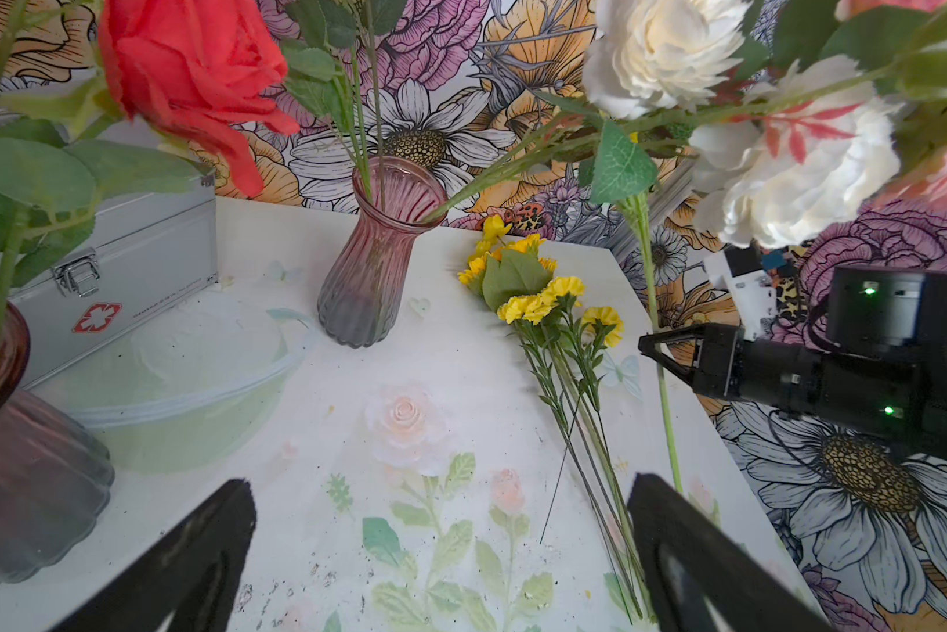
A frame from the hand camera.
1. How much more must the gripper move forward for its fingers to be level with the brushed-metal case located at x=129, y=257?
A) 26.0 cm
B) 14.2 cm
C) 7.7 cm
A
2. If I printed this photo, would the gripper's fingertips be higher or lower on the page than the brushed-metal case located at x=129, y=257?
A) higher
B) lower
B
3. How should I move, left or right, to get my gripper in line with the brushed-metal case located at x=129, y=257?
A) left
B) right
A
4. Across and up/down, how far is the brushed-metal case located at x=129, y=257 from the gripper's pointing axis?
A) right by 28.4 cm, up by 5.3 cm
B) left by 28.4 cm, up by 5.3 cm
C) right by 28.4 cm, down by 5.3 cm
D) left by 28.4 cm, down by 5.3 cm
D
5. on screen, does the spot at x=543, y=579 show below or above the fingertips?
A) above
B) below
B
